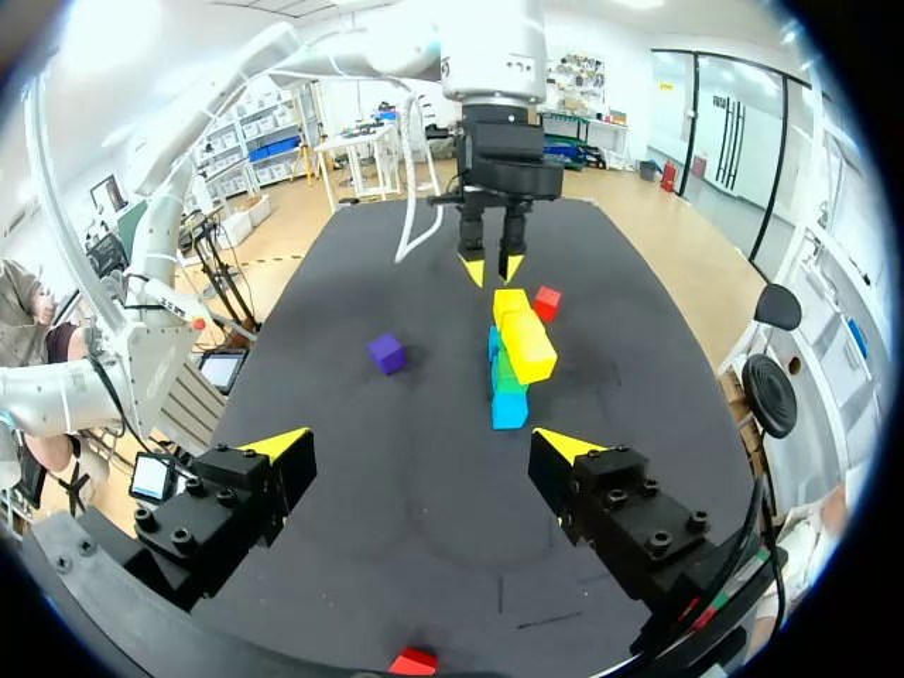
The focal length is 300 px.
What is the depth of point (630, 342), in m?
0.344
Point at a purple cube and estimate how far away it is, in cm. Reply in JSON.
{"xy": [387, 352], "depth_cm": 33.0}
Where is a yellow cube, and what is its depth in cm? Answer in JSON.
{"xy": [531, 353], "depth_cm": 23.7}
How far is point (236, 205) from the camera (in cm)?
330.6
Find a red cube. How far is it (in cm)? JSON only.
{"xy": [547, 297], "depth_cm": 37.7}
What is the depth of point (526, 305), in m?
0.278
